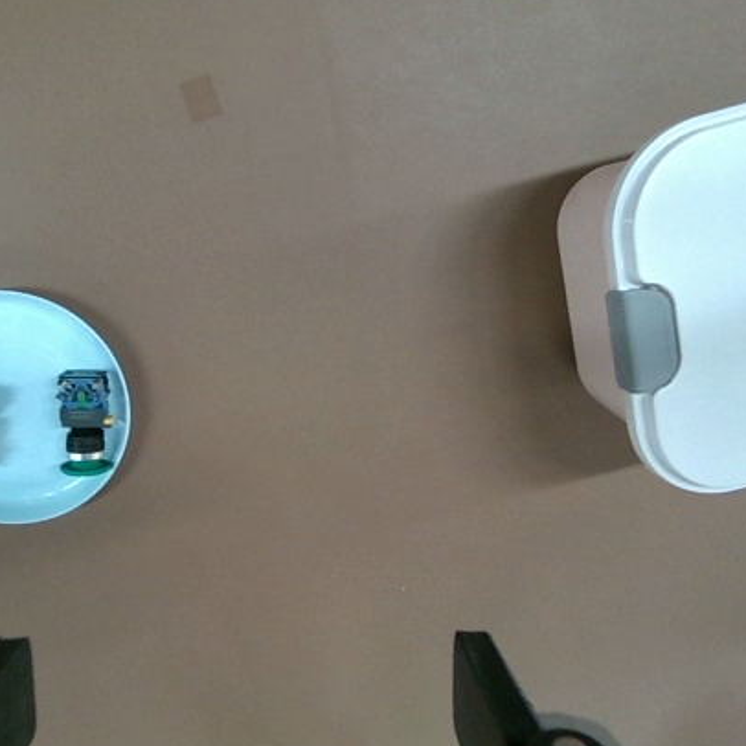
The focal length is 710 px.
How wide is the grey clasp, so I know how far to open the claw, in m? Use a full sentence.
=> The width of the grey clasp is 0.039 meters.
